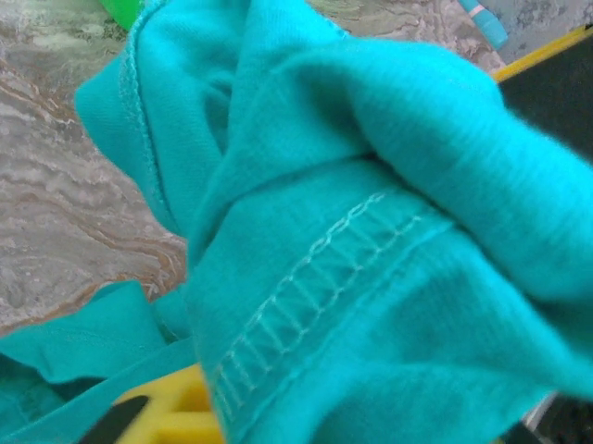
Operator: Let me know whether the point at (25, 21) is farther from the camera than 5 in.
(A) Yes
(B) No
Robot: A
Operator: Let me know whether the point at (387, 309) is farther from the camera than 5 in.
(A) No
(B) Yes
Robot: A
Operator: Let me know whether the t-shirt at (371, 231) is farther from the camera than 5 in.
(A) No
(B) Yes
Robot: A
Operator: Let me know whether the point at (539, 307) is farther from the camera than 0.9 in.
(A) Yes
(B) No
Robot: A
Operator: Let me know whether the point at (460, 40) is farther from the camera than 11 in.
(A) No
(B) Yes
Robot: B
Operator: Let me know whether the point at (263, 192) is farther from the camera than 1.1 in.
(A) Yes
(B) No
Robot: A
